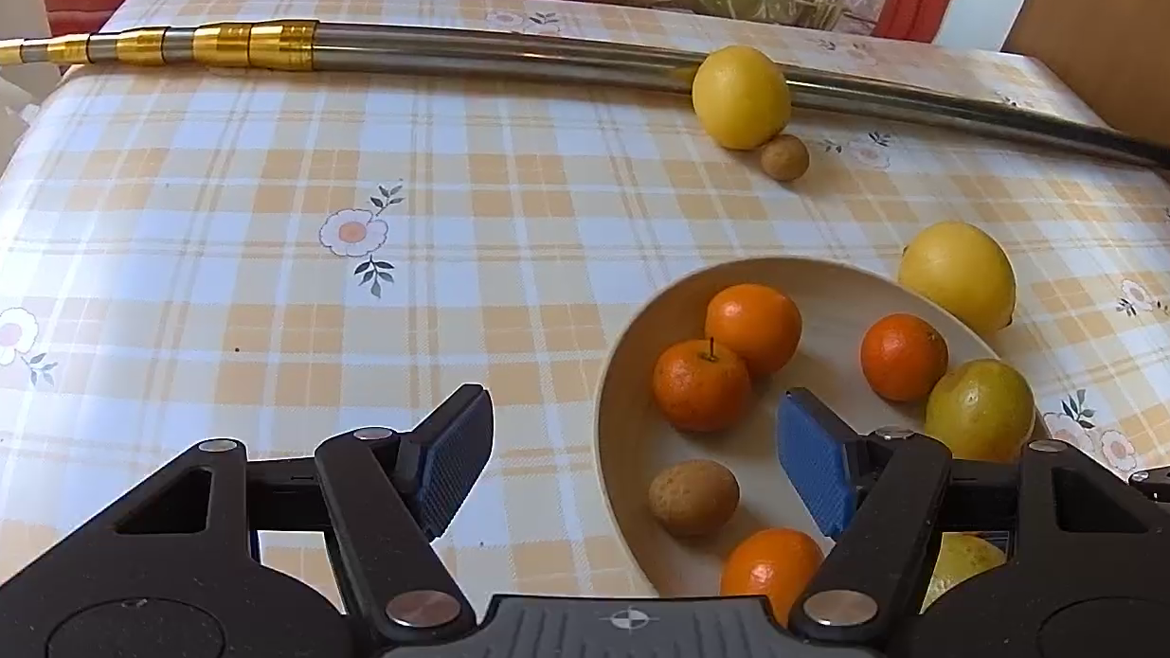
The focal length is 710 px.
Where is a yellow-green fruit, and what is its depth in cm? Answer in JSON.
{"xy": [741, 97], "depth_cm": 38.5}
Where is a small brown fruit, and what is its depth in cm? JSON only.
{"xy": [693, 495], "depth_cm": 21.6}
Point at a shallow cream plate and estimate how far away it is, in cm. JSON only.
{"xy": [836, 299], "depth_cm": 31.2}
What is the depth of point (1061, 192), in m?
0.477
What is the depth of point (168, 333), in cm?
23.6
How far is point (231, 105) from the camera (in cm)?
34.8
